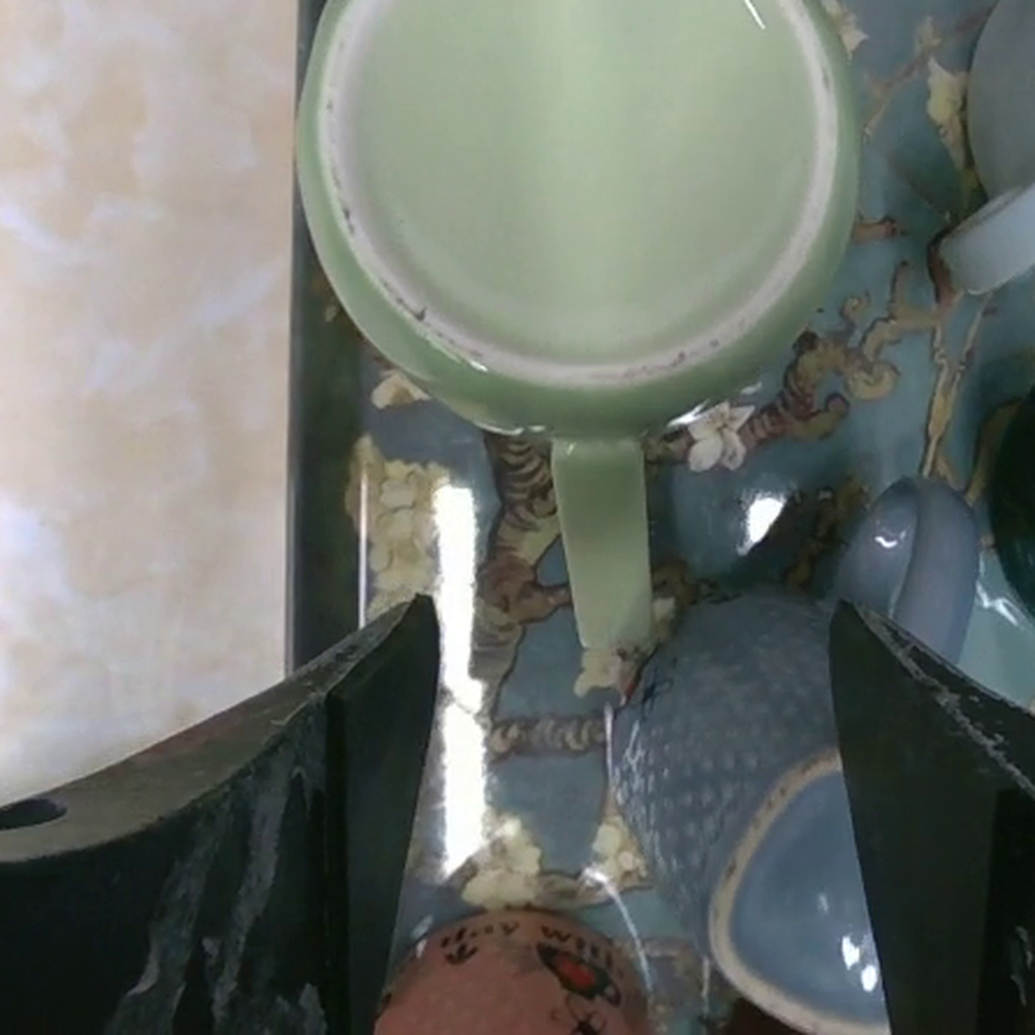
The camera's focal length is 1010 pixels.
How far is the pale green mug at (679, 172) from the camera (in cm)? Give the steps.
Actual span ≈ 7.7 cm
Endpoints: (401, 370), (845, 55)
Span in the image = √((845 − 401)² + (370 − 55)²) = 544 px
Depth = focal length × actual span ÷ span in the image = 1010 × 7.7 ÷ 544 = 14.3 cm
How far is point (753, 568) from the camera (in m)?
0.23
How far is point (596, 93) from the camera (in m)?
0.14
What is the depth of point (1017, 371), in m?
0.24
